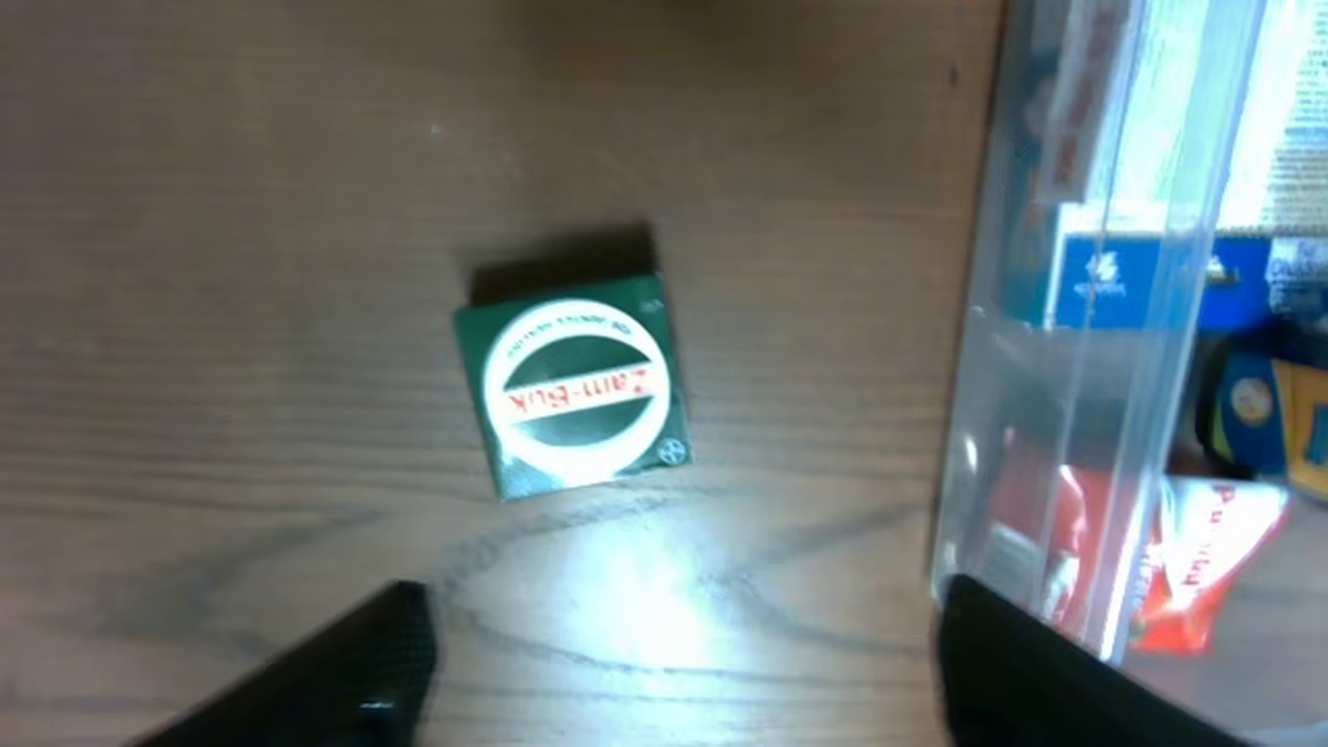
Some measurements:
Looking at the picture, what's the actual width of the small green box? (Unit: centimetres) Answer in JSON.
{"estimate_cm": 6}
